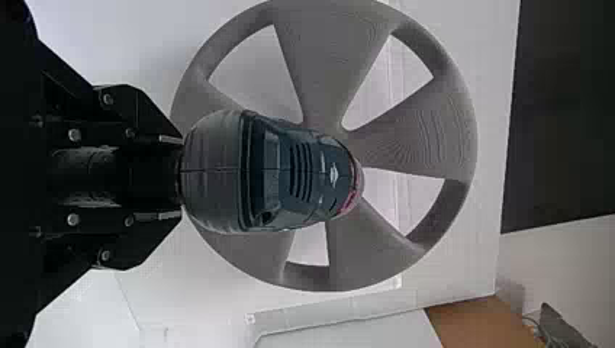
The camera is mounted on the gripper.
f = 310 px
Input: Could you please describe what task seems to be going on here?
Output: The dark device attached to the black mount seems to be held up to the middle of a grey part, perhaps to work on it.
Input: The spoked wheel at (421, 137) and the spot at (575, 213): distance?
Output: 1369 mm or so.
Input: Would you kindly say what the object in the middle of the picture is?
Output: It is a dark, rounded, tool-like device with vent slots on its side, though its exact type is unclear.
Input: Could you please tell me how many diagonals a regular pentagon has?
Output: Five diagonals.
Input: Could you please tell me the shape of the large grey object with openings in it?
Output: It is round, like a ring joined to its middle by wide spokes.
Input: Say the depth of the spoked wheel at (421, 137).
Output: The camera is 278 mm from the spoked wheel at (421, 137).
